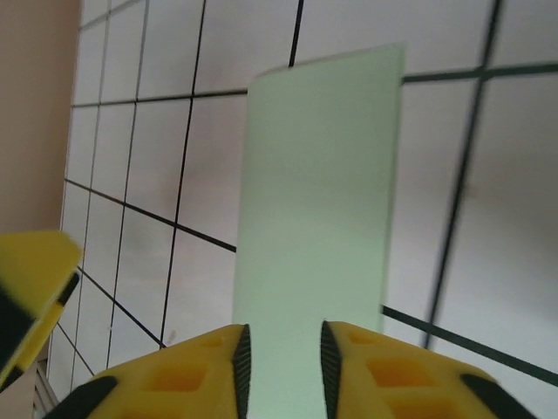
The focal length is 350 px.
What distance is the spot at (x=230, y=180) from the camera at?
Answer: 22.7 centimetres
Depth reading at the spot at (x=14, y=330)?
Answer: 11.1 centimetres
Between the spot at (x=296, y=64) and the spot at (x=114, y=113), which is nearer the lens?
Answer: the spot at (x=296, y=64)
Answer this for the image: the spot at (x=305, y=140) closer to the camera than the spot at (x=29, y=49)?
Answer: yep
What distance is the spot at (x=493, y=196) from the camera at?
Answer: 12.4 centimetres
